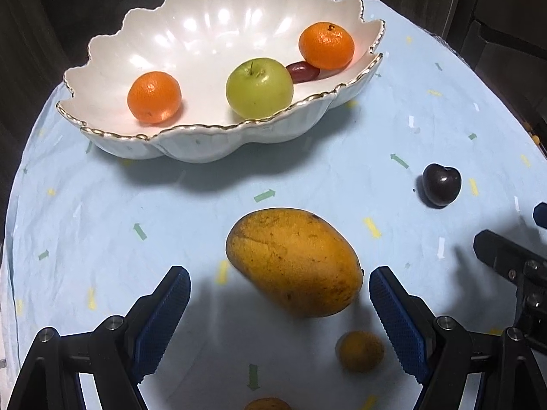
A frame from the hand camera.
The mango near (288, 252) measures 0.047 m across.
The segment joining the mango near (288, 252) and the white scalloped bowl near (195, 38) has a length of 0.276 m.
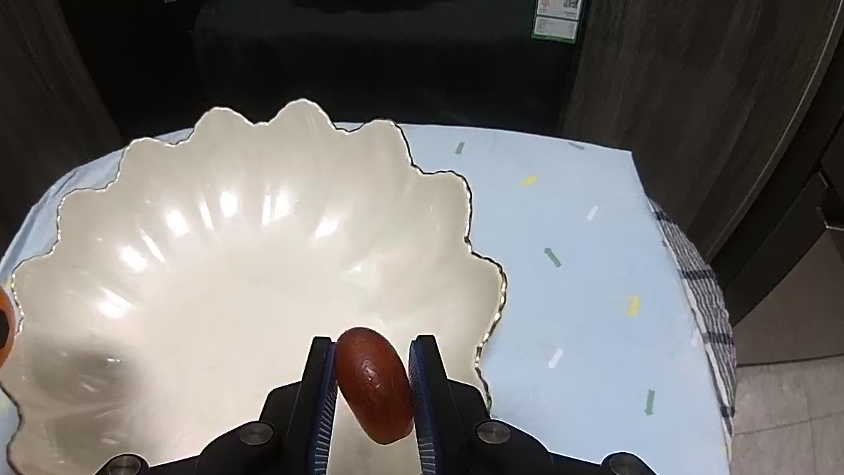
The small dark red oval fruit measures 0.018 m across.
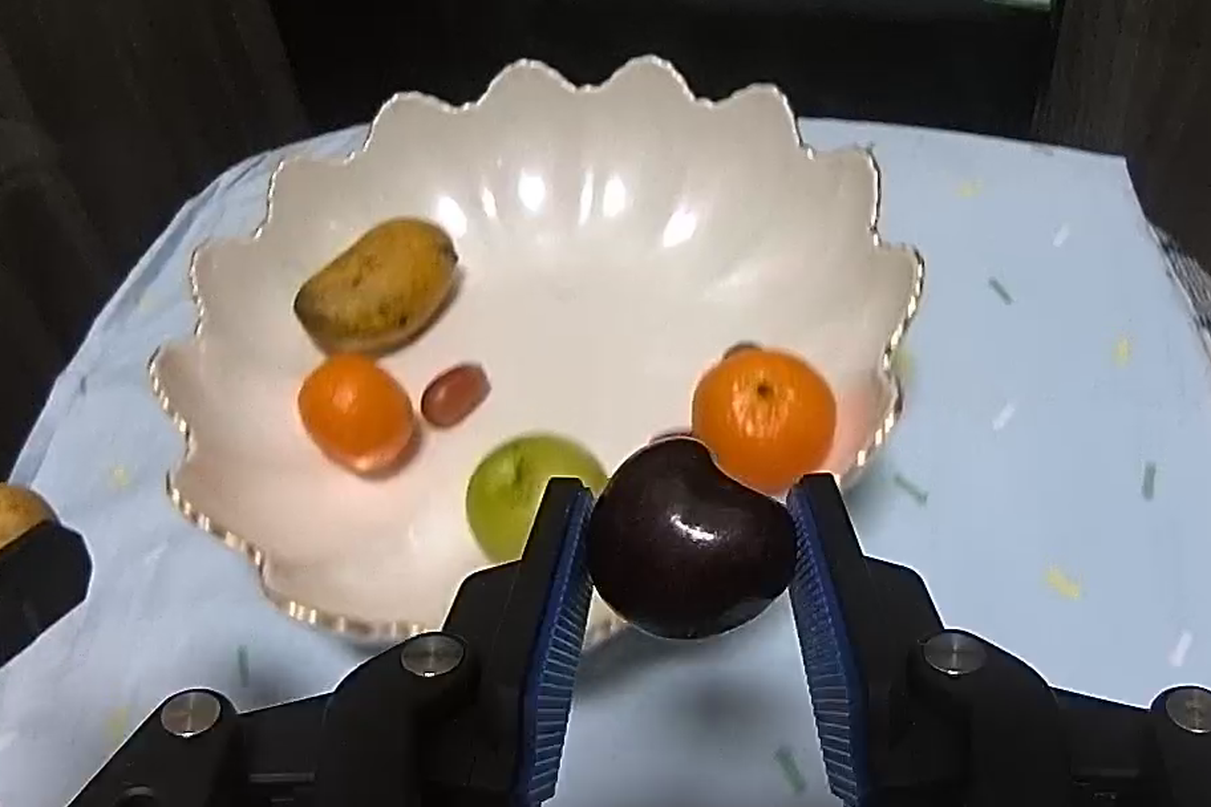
The dark purple fruit measures 0.028 m across.
